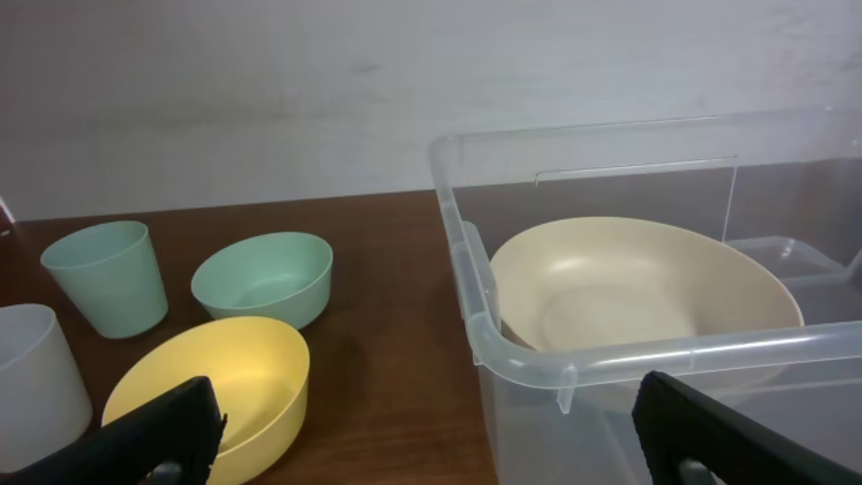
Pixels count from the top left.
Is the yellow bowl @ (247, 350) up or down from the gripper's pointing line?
down
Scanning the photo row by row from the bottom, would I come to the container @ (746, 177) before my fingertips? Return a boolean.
False
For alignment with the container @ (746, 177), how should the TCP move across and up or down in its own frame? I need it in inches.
11.7 to the right; 2.0 down
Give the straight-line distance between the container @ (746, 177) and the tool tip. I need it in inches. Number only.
17.5
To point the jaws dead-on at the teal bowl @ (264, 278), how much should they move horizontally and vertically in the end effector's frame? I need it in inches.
6.4 to the left; 5.7 down
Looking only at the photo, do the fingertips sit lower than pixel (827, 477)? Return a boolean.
False
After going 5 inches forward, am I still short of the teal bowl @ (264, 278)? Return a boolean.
True
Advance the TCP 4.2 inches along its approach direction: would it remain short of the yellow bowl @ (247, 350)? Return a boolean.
True
